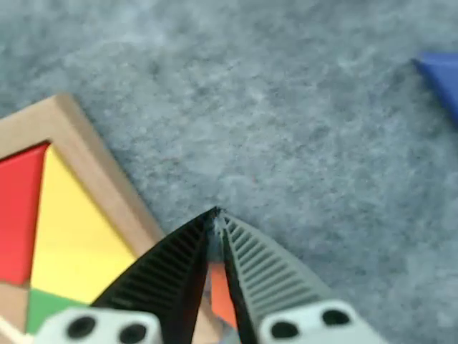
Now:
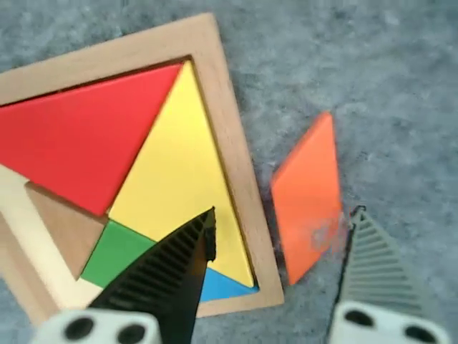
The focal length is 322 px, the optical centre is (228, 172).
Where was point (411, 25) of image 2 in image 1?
[282, 95]
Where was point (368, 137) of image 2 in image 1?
[260, 201]
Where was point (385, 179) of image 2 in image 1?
[286, 238]
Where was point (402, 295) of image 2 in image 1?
on the gripper
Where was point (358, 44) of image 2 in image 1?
[230, 117]
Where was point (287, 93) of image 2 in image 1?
[168, 165]
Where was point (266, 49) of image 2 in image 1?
[136, 126]
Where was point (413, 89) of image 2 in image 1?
[298, 157]
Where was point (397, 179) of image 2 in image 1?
[299, 237]
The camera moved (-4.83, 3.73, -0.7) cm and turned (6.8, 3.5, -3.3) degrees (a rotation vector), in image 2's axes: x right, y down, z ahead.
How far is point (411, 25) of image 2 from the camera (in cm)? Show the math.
Same point in image 1: (282, 95)
Lens distortion: small
Without the rotation = (282, 95) rotated by (-6.8, -3.5, 3.3) degrees = (264, 137)
Parallax in x = 264 - 411 = -147 px
Pixels from centre = 264 - 228 = 36 px
Depth = (focal length * move right - pixels from centre * move ahead) / parallax = (322 * (-4.83) - 36 * (-0.7)) / (-147) = (-1555.26 - (-25.2)) / (-147) = -1530.06 / (-147) = 10.4 cm
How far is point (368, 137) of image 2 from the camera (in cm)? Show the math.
Same point in image 1: (260, 201)
Lens distortion: small
Without the rotation = (260, 201) rotated by (-6.8, -3.5, 3.3) degrees = (238, 241)
Parallax in x = 238 - 368 = -130 px
Pixels from centre = 238 - 228 = 10 px
Depth = (focal length * move right - pixels from centre * move ahead) / parallax = (322 * (-4.83) - 10 * (-0.7)) / (-130) = (-1555.26 - (-7)) / (-130) = -1548.26 / (-130) = 11.9 cm
